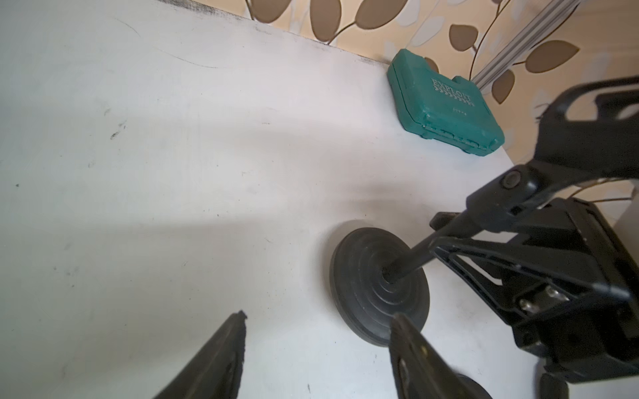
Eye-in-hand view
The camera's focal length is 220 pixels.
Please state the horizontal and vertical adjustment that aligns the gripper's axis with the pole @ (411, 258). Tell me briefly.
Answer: You'd move 83 millimetres right and 46 millimetres down.
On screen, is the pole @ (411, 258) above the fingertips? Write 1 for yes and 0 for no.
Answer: 1.
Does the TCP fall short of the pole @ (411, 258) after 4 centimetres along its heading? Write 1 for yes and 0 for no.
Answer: 1
